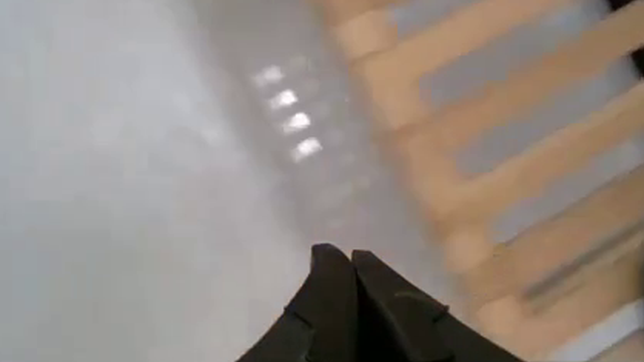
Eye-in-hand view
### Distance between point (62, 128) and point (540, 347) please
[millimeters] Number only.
290

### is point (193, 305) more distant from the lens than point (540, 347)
Yes

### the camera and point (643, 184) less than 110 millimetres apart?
No

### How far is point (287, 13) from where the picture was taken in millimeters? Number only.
335

